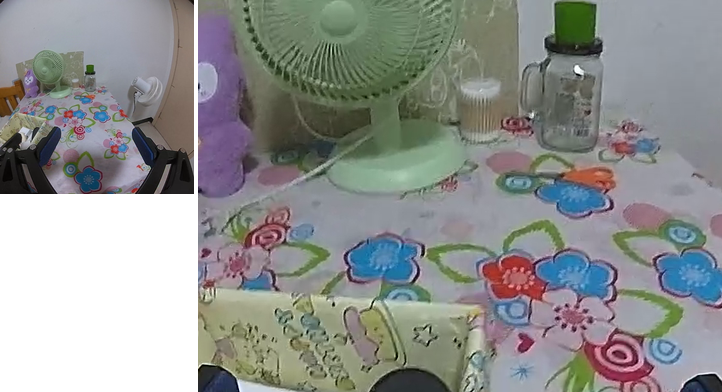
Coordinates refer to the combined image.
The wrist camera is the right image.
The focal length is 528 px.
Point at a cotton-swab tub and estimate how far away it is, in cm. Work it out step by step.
Pixel: (479, 111)
Edge pixels: (479, 77), (481, 142)
Size in pixels = sqrt((481 - 479)^2 + (142 - 77)^2) = 65 px
Real size: about 8.5 cm
Distance = focal length * real size / size in pixels = 528 * 8.5 / 65 = 69.0 cm
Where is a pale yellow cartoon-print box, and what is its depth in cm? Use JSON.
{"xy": [312, 333], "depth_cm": 30.5}
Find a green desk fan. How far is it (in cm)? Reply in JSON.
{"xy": [355, 51], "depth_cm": 46.4}
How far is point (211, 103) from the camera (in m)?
0.569
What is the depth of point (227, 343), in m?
0.319
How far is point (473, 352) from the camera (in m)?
0.259
